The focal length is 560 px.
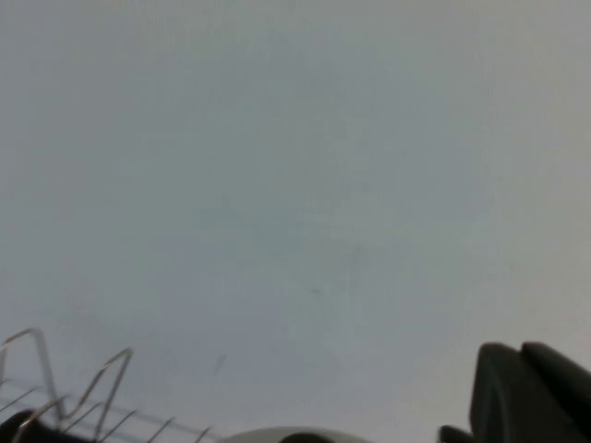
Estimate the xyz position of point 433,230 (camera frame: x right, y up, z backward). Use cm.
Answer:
(11.8, 0.3, -47.5)

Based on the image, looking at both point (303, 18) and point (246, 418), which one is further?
point (246, 418)

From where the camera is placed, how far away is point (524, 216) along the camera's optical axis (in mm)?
446

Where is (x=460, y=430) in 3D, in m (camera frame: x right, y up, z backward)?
(0.153, -0.181, -0.518)

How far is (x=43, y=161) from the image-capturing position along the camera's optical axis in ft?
1.941

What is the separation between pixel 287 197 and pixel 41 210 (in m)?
0.285

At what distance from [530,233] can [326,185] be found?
172 mm

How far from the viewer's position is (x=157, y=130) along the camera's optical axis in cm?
53.9

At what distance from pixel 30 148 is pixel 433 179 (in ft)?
1.361

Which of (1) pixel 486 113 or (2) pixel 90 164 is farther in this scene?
(2) pixel 90 164

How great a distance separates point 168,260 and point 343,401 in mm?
228

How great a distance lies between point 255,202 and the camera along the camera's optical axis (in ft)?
1.725

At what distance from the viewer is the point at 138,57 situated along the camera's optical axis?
528 mm

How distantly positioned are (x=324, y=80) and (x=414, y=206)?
130 mm

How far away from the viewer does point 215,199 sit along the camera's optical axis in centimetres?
53.9

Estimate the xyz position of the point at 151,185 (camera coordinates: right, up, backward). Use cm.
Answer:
(-14.1, 4.8, -55.7)

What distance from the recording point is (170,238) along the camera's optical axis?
56.9cm

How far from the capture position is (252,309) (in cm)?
56.3

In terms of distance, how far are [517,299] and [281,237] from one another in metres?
0.212

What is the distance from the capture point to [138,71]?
0.531 m

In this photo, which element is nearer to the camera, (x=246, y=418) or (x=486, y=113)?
(x=486, y=113)
